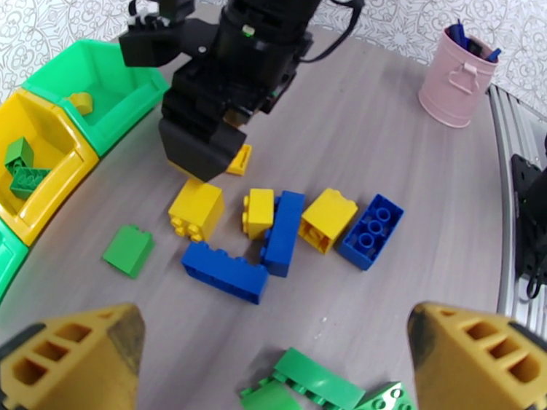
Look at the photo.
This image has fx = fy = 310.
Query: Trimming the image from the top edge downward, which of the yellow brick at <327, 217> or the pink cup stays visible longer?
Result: the yellow brick
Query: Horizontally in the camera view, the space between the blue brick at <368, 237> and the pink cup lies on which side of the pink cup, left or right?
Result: left
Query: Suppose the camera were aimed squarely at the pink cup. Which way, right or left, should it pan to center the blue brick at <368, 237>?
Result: left
